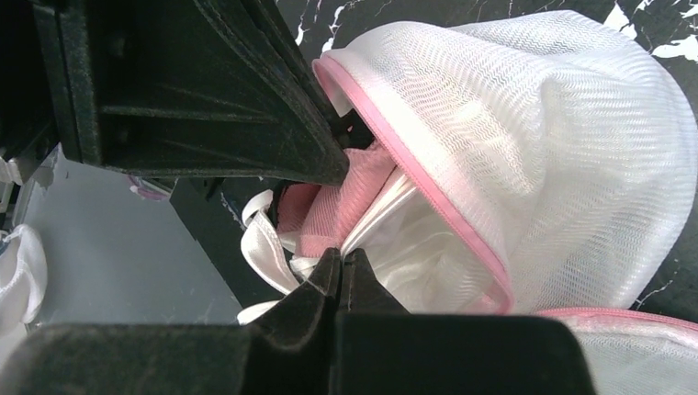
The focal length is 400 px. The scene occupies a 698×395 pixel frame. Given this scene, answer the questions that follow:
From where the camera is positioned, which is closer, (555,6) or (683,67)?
(683,67)

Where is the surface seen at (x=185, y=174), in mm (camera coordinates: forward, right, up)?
(132, -53, 8)

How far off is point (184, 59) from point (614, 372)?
191mm

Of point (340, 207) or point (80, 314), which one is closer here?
point (340, 207)

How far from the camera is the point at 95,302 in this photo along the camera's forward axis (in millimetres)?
532

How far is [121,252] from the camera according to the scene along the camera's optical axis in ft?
1.609

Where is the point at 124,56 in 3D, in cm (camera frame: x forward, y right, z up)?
(10.7, -5.9, 3.7)

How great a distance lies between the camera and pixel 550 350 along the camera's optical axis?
31 millimetres

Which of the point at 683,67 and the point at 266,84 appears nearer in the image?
the point at 266,84

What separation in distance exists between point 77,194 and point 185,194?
27.7cm

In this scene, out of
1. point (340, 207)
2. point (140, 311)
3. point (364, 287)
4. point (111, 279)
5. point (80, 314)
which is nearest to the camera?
point (364, 287)

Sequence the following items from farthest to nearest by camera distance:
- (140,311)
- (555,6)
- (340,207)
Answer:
(140,311), (555,6), (340,207)

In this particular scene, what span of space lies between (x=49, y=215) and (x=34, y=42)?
0.674 m

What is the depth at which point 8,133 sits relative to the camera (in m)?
0.100

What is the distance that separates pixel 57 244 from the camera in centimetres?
61.5

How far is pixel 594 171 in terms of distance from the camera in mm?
129

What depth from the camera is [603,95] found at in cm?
12.7

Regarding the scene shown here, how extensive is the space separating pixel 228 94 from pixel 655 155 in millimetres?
141

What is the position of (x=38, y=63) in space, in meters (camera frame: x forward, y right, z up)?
(0.101, -0.076, 0.033)

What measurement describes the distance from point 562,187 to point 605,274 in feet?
0.153

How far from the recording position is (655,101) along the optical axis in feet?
0.438

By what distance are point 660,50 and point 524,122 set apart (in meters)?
0.118

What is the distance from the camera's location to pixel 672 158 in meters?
0.133
